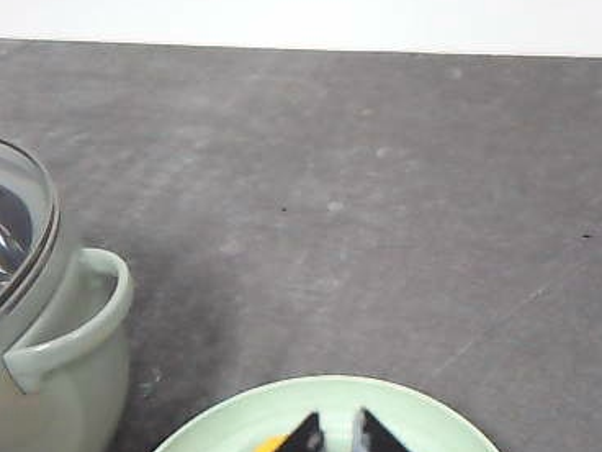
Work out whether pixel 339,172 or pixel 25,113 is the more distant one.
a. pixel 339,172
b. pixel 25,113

b

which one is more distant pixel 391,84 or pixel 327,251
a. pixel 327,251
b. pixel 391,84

b

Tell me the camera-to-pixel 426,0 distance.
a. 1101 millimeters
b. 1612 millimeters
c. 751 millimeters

c

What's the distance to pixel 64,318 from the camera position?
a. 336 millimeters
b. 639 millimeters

a

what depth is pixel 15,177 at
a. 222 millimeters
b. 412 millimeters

b

